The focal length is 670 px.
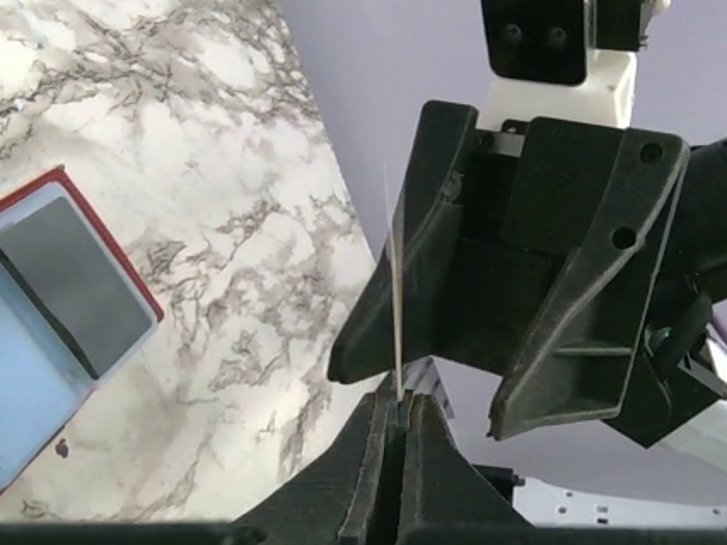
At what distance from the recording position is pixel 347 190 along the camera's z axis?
0.76 meters

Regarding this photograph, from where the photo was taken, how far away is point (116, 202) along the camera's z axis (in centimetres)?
43.2

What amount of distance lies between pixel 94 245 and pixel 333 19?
42.8cm

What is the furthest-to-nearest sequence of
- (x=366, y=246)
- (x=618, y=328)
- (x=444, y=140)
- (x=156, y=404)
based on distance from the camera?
(x=366, y=246), (x=156, y=404), (x=444, y=140), (x=618, y=328)

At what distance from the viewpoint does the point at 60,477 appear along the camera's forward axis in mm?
343

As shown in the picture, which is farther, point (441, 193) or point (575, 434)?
point (575, 434)

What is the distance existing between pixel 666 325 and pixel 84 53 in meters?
0.38

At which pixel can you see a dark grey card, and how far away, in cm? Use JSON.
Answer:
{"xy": [69, 282], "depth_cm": 36.3}

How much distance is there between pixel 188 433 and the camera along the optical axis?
16.95 inches

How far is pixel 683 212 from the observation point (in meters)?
0.29

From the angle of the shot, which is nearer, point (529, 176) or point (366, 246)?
point (529, 176)

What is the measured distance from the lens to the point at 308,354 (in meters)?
0.58

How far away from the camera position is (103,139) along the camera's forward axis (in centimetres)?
43.7

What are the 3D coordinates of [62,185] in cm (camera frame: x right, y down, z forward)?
(-16.6, -4.8, 39.3)

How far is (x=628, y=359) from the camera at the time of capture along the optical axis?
229 millimetres

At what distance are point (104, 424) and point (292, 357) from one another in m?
0.20

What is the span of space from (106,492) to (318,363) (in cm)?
25.1

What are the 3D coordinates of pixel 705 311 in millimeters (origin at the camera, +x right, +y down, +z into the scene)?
(170, 19, 316)
